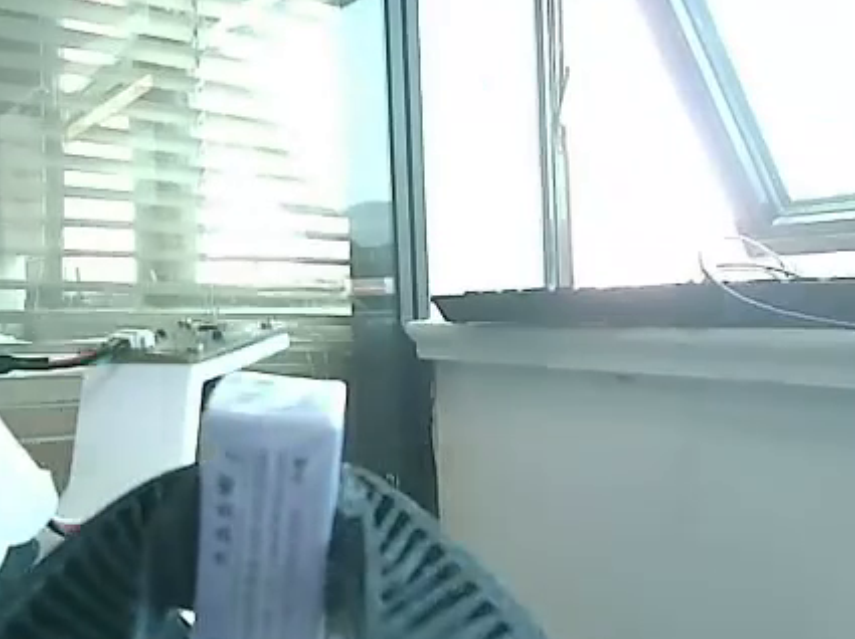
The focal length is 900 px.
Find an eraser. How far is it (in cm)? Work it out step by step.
Position in the image: (260, 597)
Endpoints: (195, 583), (324, 590)
Apparent size = √((324 - 195)² + (590 - 583)²) = 129 px
Actual size ≈ 1.6 cm
Depth = focal length · actual size / apparent size = 900 · 1.6 / 129 = 11.2 cm
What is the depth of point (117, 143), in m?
0.70
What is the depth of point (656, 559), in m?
0.60
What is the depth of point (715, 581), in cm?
55.9
